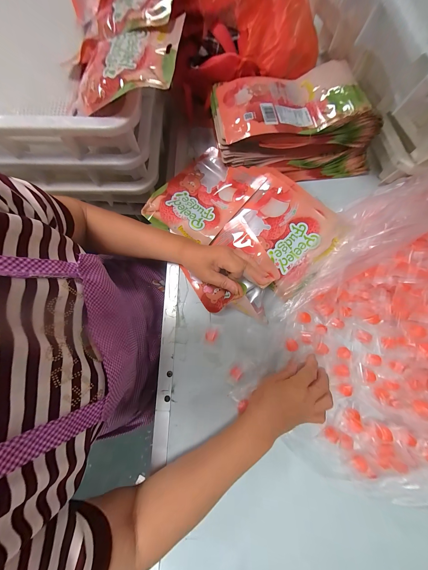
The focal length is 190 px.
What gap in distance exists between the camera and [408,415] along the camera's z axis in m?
0.303

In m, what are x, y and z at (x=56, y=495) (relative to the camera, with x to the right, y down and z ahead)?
(-0.143, 0.192, 0.174)

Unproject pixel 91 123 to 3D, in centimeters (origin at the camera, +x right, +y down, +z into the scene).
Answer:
(-17.1, -22.5, 27.6)

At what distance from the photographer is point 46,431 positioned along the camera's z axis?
0.169m

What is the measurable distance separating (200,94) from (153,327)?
501 millimetres

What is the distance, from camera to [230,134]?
0.368 meters

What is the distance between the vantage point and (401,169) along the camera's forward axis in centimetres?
37.5

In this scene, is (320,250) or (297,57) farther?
(297,57)

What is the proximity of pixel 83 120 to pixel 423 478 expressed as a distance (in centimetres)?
69.1

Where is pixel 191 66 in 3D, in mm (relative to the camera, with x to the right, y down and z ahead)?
(-43, -420, 381)

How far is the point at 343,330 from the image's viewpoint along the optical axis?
350 millimetres

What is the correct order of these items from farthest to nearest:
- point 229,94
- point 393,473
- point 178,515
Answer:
point 229,94 → point 393,473 → point 178,515

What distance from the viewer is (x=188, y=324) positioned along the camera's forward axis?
0.357 metres

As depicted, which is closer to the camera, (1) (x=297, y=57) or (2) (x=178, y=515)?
(2) (x=178, y=515)

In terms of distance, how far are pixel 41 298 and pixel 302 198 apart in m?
0.409

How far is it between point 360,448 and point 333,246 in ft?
1.098

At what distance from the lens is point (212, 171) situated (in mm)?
413

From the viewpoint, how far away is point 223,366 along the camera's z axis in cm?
33.0

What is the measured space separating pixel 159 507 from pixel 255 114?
612 mm

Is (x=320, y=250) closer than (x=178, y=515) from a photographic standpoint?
No

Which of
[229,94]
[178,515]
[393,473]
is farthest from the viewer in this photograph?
[229,94]

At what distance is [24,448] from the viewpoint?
155 millimetres

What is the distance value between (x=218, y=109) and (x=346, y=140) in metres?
0.253
